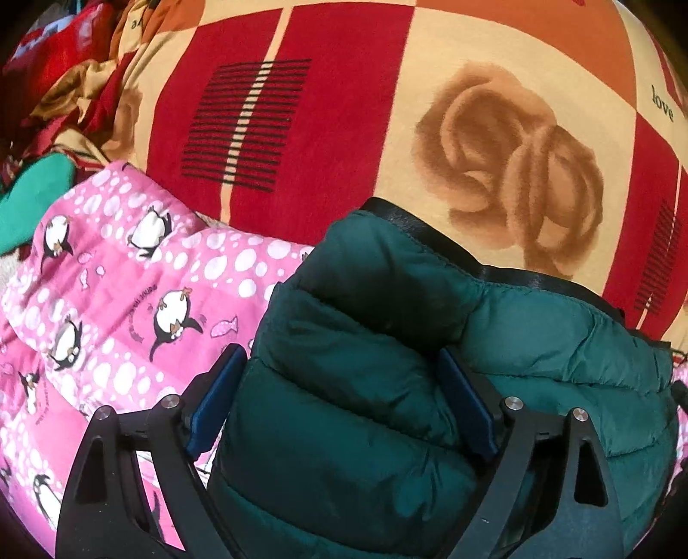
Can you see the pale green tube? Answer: No
Do you see a dark green quilted puffer jacket anywhere? Answer: Yes
